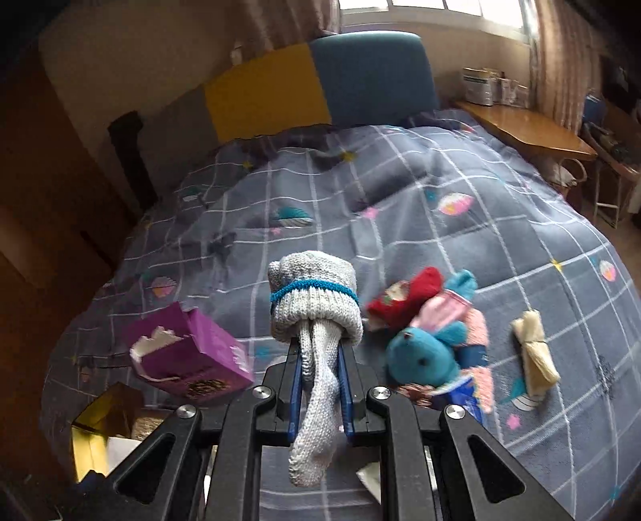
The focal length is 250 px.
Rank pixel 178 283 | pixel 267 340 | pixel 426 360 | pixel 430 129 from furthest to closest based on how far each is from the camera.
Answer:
pixel 430 129 → pixel 178 283 → pixel 267 340 → pixel 426 360

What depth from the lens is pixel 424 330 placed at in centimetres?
24.6

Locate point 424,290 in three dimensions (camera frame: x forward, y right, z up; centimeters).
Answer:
(27.5, 12.6, -1.3)

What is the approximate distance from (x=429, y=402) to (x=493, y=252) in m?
0.27

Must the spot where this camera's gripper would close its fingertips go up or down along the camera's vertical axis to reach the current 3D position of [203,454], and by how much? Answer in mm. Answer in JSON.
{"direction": "down", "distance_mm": 18}

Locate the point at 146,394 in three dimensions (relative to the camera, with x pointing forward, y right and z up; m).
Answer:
(0.327, -0.311, -0.205)

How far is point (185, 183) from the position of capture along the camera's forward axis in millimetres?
656

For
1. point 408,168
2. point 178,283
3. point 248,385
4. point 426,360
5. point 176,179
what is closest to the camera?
point 426,360

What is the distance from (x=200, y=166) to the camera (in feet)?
2.29

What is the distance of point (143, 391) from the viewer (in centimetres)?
33.2

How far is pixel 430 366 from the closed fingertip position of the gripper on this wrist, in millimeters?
154

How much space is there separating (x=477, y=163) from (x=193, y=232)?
643mm

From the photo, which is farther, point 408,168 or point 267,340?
point 408,168

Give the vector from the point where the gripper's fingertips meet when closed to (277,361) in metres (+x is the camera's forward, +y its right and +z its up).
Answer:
(0.187, -0.057, -0.073)

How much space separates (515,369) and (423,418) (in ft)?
0.90

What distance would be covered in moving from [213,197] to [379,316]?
54.7cm

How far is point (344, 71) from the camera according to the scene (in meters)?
0.56

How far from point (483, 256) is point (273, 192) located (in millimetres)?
445

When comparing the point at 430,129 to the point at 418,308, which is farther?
the point at 430,129

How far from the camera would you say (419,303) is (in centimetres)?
27.3

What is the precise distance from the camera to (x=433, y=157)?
421 millimetres

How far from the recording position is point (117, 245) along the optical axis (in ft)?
3.37

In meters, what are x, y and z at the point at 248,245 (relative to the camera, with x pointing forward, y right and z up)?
(0.468, -0.139, 0.068)

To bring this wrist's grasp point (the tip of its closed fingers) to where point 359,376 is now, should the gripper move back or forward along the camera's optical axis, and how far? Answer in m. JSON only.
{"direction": "back", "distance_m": 0.041}

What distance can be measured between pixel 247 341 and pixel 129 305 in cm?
36.4

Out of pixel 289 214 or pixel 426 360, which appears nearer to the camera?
pixel 426 360

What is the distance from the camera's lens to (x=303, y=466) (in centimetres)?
7.6
